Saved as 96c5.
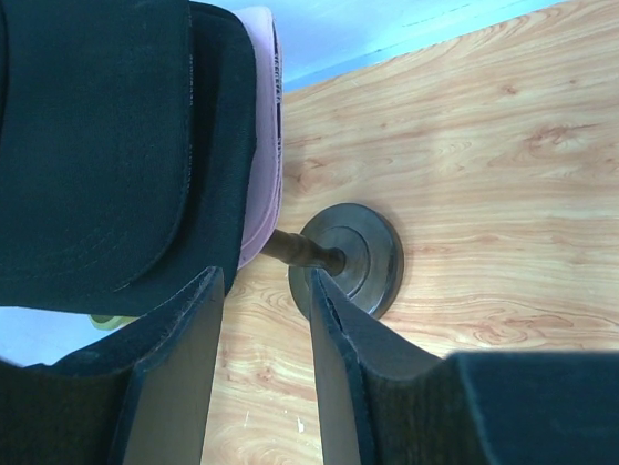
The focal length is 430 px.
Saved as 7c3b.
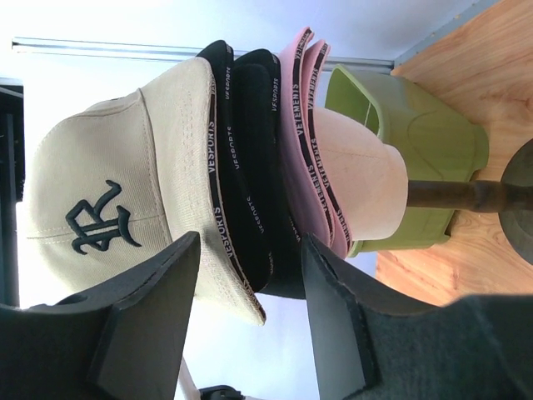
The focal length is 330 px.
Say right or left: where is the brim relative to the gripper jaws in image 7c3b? left
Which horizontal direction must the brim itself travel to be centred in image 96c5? right
